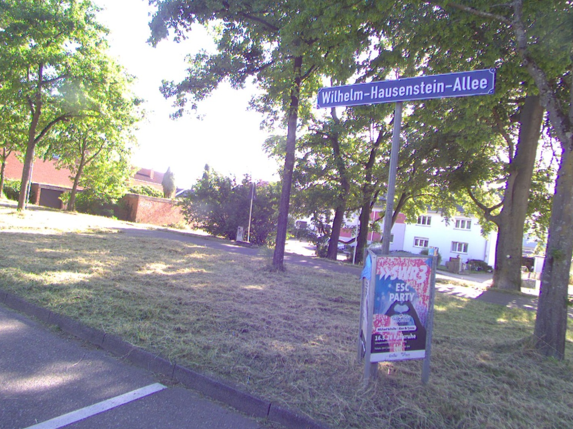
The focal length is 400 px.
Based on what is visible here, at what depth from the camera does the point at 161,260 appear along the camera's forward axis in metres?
9.58

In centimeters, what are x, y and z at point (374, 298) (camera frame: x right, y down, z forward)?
(174, 163, 817)

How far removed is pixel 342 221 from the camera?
2275 centimetres

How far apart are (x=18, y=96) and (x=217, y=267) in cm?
1453

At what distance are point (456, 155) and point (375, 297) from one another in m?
11.5

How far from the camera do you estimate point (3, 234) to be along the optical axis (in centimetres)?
1017

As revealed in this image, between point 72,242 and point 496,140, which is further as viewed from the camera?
point 72,242

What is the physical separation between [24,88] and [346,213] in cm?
1865

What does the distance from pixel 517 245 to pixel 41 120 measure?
20.3m

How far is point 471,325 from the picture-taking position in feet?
22.9

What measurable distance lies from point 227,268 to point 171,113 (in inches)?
179

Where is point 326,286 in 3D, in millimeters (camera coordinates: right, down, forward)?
(856, 1526, 8878)

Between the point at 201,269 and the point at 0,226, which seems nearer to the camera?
the point at 201,269

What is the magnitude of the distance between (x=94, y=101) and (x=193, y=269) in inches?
473

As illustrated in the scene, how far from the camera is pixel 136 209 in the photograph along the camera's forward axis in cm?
2986

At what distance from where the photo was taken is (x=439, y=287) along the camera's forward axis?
3.81 m

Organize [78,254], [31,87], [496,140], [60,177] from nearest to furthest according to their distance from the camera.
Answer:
[496,140]
[78,254]
[31,87]
[60,177]

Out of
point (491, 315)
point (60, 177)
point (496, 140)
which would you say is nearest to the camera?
point (496, 140)

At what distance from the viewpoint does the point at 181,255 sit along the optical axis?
11.3 metres

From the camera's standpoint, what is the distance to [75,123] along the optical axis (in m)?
20.8

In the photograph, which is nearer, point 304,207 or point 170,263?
point 170,263

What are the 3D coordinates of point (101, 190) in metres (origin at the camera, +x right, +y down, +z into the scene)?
(-14.88, -1.89, 30.67)

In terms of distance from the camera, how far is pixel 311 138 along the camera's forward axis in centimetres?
2438
